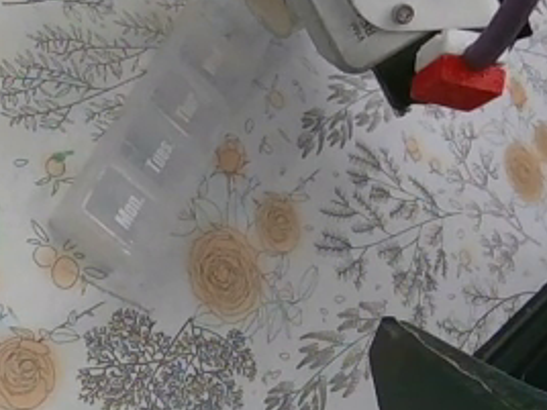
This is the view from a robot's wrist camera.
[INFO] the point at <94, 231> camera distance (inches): 11
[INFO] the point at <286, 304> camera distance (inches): 14
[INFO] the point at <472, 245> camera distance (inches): 19
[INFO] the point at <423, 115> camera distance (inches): 19
